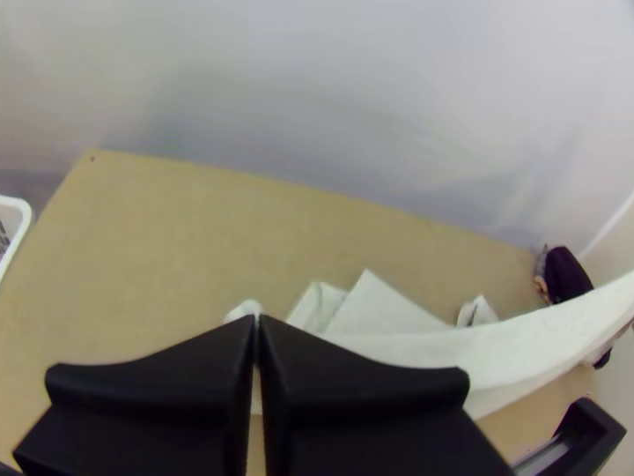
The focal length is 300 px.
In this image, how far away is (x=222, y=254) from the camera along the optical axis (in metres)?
0.35

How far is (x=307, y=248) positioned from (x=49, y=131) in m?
0.56

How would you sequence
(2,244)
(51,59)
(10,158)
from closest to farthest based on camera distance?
(51,59)
(2,244)
(10,158)

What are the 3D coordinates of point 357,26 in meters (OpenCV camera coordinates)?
(0.076, -0.305, 0.364)

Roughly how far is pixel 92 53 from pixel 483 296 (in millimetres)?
767

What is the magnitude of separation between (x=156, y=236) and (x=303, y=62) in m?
0.33

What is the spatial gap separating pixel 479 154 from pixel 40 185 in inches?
39.22

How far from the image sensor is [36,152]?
1.399 feet

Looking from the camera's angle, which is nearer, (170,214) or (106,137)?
(170,214)

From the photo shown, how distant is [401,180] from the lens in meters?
0.59

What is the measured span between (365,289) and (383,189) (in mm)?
278

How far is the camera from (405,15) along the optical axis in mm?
348

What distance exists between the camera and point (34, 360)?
19.0 cm

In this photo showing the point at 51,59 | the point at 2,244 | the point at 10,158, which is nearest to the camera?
the point at 51,59

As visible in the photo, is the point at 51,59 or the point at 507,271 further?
the point at 507,271

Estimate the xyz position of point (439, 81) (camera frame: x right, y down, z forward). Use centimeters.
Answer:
(21.8, -25.6, 43.3)

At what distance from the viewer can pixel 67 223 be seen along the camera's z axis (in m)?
0.30

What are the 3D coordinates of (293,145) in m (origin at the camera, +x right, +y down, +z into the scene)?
(-0.037, -0.164, 0.518)

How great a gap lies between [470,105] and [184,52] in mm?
488

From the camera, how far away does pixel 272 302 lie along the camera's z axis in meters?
0.34

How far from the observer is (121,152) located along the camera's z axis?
1.316 ft

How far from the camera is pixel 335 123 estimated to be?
49.3 cm

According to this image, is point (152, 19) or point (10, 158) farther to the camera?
point (10, 158)
